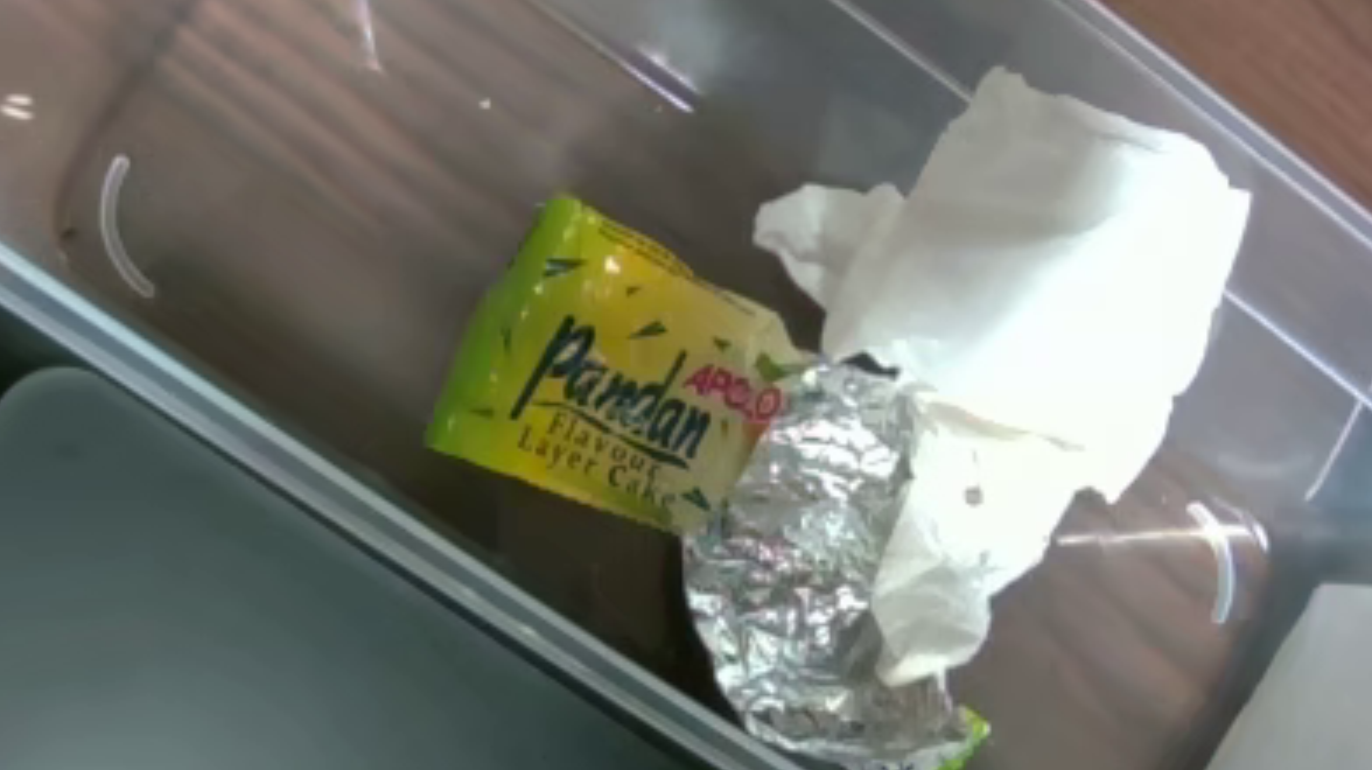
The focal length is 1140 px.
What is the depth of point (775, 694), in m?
0.235
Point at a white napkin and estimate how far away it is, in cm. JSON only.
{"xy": [1016, 281], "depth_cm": 20.2}
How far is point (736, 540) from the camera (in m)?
0.244
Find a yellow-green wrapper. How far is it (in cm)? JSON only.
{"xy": [614, 400], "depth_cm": 23.2}
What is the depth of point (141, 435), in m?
0.240
